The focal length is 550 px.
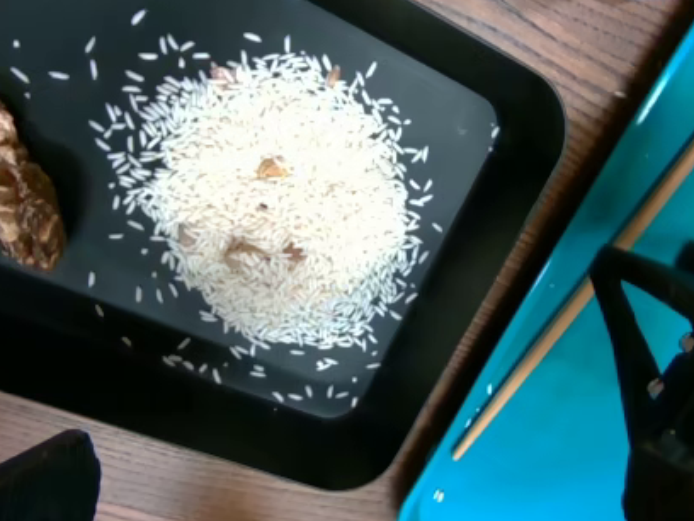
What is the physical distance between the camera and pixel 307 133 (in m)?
0.224

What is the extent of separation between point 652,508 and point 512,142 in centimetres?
17.4

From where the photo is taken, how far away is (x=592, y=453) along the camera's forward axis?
0.960ft

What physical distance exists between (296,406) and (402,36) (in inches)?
6.67

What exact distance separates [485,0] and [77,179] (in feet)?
0.588

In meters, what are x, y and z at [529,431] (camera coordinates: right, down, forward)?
(0.095, 0.089, 0.283)

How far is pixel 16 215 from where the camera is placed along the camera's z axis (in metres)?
0.200

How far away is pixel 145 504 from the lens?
268mm

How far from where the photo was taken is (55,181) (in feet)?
0.724

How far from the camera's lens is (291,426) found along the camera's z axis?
25.8 cm

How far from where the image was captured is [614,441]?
29.2 centimetres

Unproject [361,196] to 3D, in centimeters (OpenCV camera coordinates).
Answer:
(0.6, -2.7, 23.3)

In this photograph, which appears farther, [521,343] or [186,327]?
[521,343]

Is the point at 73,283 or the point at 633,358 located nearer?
the point at 633,358

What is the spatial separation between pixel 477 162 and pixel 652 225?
0.307 feet

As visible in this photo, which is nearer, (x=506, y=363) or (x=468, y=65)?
(x=468, y=65)

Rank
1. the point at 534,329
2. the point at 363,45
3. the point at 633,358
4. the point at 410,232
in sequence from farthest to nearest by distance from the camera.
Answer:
the point at 534,329, the point at 410,232, the point at 363,45, the point at 633,358

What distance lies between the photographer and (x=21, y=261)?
8.22 inches

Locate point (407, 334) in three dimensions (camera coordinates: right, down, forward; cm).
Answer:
(2.8, 3.4, 25.6)

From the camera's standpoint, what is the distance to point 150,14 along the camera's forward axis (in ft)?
0.681

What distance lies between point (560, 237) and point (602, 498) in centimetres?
16.4

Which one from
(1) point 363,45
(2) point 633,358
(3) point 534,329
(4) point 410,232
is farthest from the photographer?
(3) point 534,329

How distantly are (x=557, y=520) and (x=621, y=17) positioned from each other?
0.851 ft
